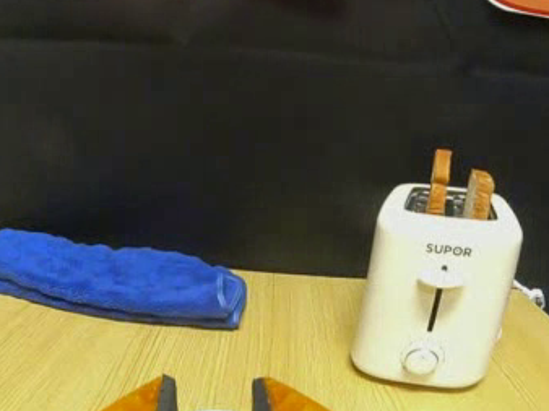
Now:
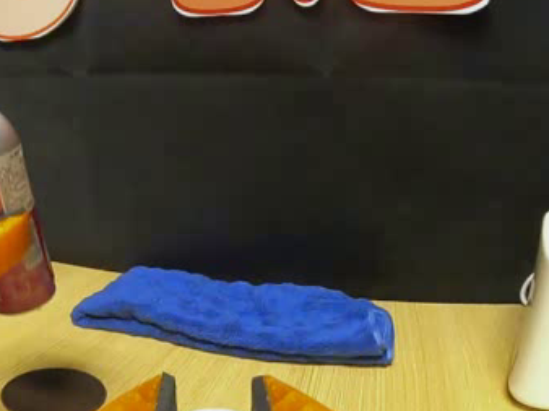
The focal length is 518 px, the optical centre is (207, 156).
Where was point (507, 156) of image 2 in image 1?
[357, 130]
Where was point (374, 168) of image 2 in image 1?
[225, 136]
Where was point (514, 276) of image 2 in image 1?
[358, 246]
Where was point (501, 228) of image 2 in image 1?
[347, 199]
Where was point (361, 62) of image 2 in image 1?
[219, 34]
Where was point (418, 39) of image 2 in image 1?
[277, 14]
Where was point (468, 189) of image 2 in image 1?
[318, 160]
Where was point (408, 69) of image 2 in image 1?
[261, 41]
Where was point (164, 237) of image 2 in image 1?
[27, 202]
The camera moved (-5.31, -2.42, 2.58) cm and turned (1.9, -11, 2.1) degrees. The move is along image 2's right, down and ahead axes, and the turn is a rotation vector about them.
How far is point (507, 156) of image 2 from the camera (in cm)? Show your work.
In image 1: (357, 130)
Lens distortion: too large to triangulate
Depth: about 49.1 cm
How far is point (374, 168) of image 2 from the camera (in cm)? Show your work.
In image 1: (225, 136)
Lens distortion: too large to triangulate
Depth: about 56.3 cm
